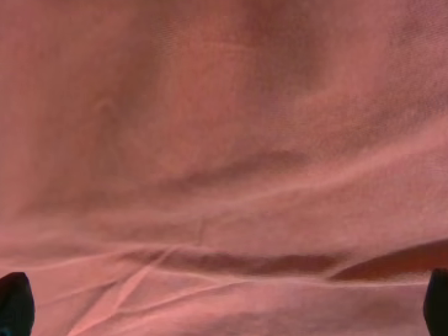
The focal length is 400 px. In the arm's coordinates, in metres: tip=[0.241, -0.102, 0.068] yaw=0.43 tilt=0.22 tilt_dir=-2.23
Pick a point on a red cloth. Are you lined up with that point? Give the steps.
Red cloth: at (222, 128)
Where the gripper would land: (266, 142)
Offset right in the picture ≈ -0.019 m
Offset up in the picture ≈ 0.004 m
Picture right, in the arm's axes = (cos(yaw), sin(yaw)) = (cos(0.43), sin(0.43)) = (0.909, 0.417)
Picture up, in the arm's axes = (-sin(yaw), cos(yaw)) = (-0.417, 0.909)
Move = offset right × picture right + offset up × picture up = -0.019 × (0.909, 0.417) + 0.004 × (-0.417, 0.909) = (-0.019, -0.004) m
Goal = tip + move = (0.241, -0.102) + (-0.019, -0.004) = (0.222, -0.106) m
Distance to move = √((-0.019)² + (-0.004)²) = 0.019 m
Lined up (within 0.02 m)? 0.019 < 0.02, so yes
